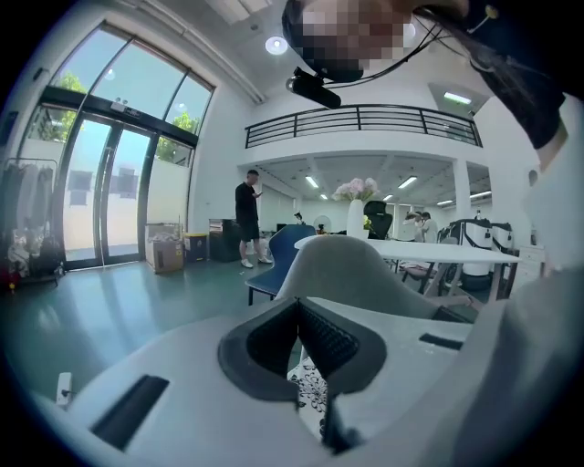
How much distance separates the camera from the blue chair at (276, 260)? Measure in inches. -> 46.8 in
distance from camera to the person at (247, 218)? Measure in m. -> 2.294 m
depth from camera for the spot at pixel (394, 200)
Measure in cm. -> 514.9 cm
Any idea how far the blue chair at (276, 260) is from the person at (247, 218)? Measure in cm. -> 136.4 cm
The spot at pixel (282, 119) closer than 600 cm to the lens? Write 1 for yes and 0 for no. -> 1
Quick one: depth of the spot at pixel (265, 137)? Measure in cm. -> 321.4 cm
